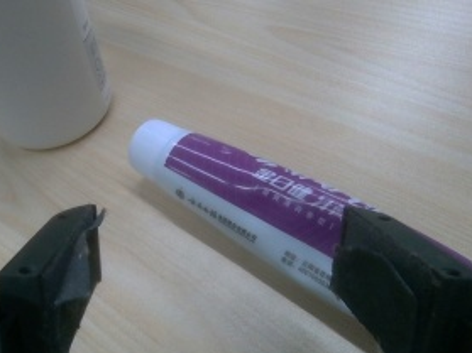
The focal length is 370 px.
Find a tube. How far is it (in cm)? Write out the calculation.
Pixel: (274, 208)
Endpoints: (232, 239), (277, 165)
Apparent size = √((277 − 232)² + (239 − 165)²) = 87 px
True size ≈ 3.3 cm
Depth = focal length × true size / apparent size = 370 × 3.3 / 87 = 14.0 cm
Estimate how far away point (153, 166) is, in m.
0.160
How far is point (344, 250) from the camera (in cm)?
9.0
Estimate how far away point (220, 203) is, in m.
0.144
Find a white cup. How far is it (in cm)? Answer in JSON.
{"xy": [16, 46], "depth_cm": 15.7}
